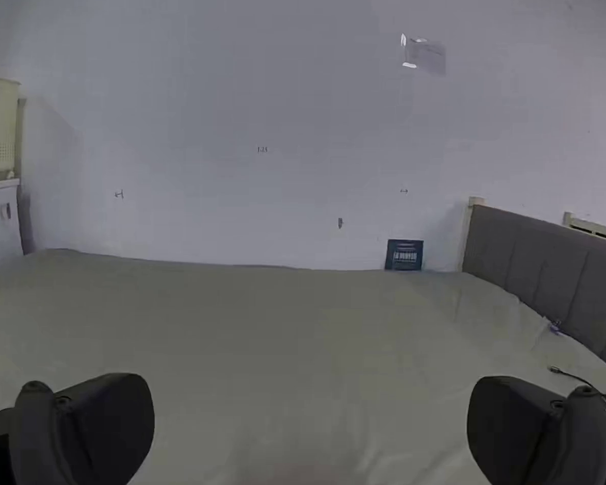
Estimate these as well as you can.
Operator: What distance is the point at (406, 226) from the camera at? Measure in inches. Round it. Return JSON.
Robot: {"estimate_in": 48}
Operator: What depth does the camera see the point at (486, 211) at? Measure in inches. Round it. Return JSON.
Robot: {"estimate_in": 40}
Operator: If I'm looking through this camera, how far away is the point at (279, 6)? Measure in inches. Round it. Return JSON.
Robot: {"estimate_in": 38}
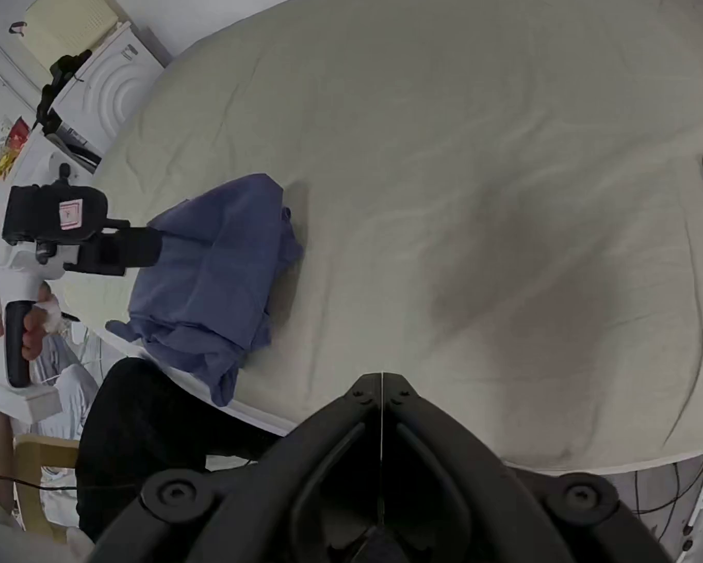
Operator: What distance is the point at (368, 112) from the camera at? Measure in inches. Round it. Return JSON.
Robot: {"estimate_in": 12}
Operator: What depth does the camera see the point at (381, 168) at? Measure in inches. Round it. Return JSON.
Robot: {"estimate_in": 11}
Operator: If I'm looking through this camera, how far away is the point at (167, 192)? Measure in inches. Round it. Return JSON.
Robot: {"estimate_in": 17}
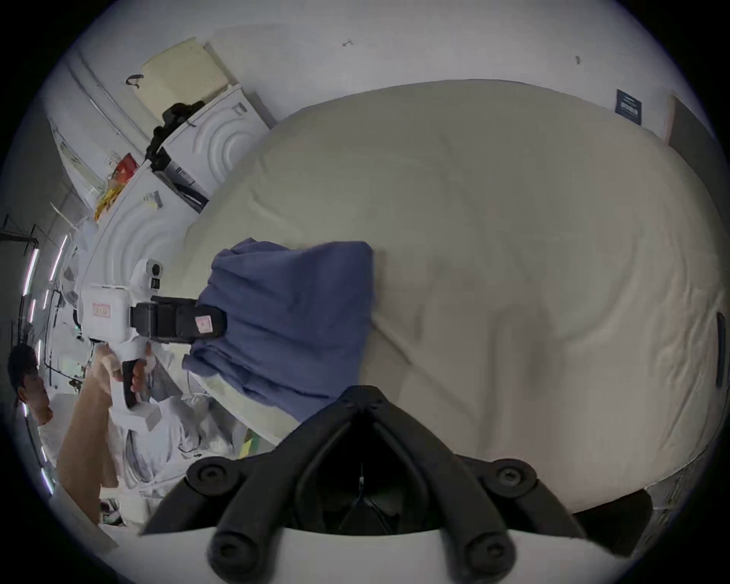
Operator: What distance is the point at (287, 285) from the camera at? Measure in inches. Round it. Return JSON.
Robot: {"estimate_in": 8}
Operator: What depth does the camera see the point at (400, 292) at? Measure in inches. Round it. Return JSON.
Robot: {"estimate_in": 9}
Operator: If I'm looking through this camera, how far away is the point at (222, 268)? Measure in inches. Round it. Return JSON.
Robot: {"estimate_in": 8}
